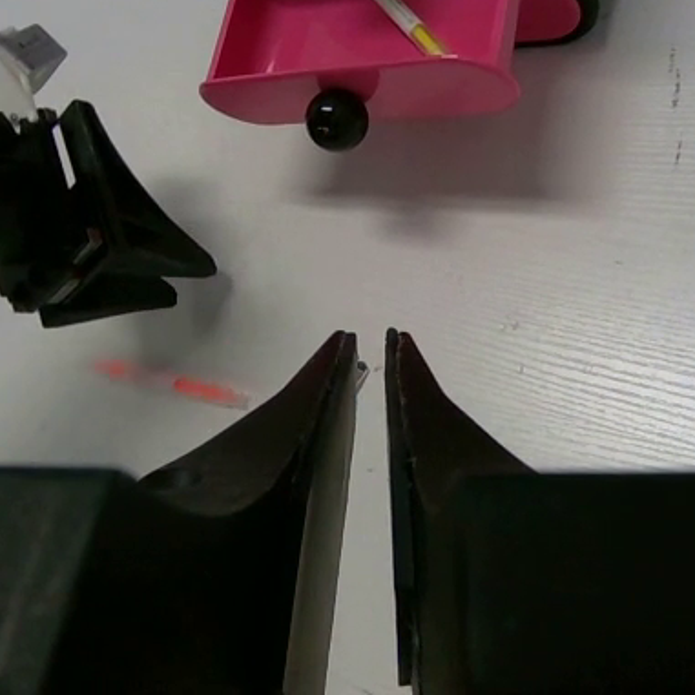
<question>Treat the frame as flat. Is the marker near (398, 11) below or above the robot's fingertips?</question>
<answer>Above.</answer>
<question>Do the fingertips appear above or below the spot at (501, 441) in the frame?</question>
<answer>Above.</answer>
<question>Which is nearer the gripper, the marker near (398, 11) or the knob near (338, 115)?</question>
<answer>The knob.</answer>
